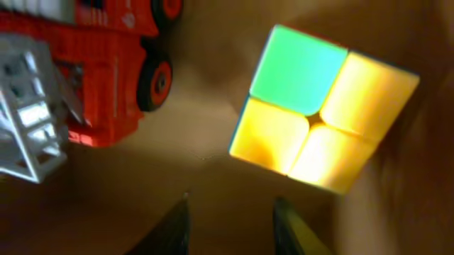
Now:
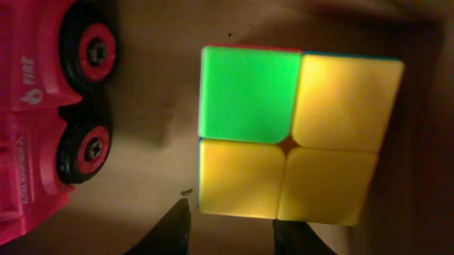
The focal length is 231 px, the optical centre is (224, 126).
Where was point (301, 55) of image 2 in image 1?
moved
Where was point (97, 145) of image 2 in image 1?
[163, 79]
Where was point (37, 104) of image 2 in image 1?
[130, 28]
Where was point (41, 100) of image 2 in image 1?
[133, 25]
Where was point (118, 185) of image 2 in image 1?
[173, 126]
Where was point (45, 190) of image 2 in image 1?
[126, 111]
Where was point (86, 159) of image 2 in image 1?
[155, 90]
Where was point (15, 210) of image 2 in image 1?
[107, 121]
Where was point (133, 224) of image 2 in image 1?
[183, 164]
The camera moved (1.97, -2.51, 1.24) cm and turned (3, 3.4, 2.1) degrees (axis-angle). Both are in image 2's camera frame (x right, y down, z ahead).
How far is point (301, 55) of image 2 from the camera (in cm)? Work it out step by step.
Match in image 1: it moved, so can't triangulate
Depth by eye ~ 6.1 cm
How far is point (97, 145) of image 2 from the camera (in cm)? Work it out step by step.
Match in image 1: (163, 79)
Lens distortion: small
Corrected for the turn = (163, 79) rotated by (-3, -3.4, -2.1) degrees = (147, 93)
Parallax in y = 93 - 145 = -52 px
Pixels from centre = 93 - 126 = -33 px
Depth = (focal length * move down - pixels from centre * move ahead) / parallax = (231 * (-2.51) - (-33) * 1.24) / (-52) = (-579.81 - (-40.92)) / (-52) = -538.89 / (-52) = 10.4 cm
